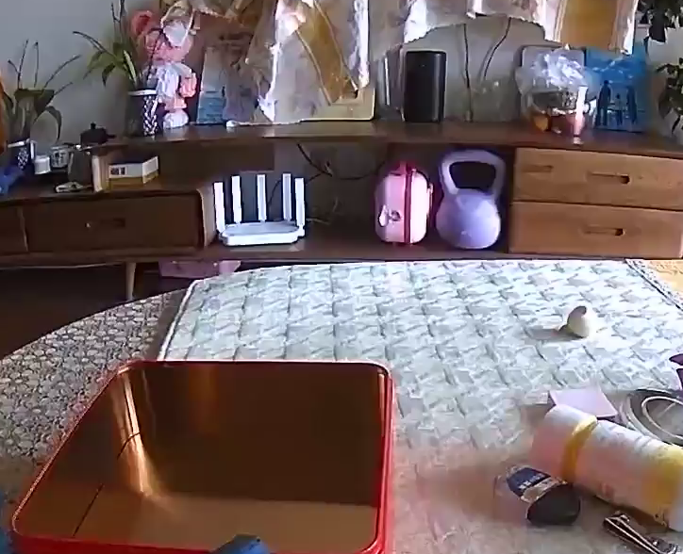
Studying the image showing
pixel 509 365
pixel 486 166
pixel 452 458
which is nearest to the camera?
pixel 452 458

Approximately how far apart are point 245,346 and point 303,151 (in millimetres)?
1661

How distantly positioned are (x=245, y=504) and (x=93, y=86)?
6.830ft

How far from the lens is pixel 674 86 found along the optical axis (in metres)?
1.94

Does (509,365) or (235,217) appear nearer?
(509,365)

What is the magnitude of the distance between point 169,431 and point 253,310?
0.761 feet

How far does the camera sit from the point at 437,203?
76.61 inches

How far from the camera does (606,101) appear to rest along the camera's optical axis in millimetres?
2023

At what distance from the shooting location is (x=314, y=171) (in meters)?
2.22

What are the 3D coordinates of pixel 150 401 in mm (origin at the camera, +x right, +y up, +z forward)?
(-133, -81, 467)

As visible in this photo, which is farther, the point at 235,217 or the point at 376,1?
the point at 235,217

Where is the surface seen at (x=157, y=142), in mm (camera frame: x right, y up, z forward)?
(-538, 389, 1968)

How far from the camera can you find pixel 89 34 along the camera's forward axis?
2132 mm

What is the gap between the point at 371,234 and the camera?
205.6 centimetres

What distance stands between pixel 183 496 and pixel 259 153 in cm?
171.1

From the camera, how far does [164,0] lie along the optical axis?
6.681ft

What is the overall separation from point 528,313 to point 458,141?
1.25 metres

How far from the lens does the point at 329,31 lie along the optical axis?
6.443 ft

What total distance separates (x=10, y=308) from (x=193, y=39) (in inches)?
39.05

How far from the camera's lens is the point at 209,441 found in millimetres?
468

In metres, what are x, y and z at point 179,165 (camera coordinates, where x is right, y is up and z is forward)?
(-0.487, 0.335, 2.055)

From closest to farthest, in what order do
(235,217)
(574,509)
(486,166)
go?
(574,509)
(486,166)
(235,217)

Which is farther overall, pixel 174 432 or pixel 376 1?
pixel 376 1
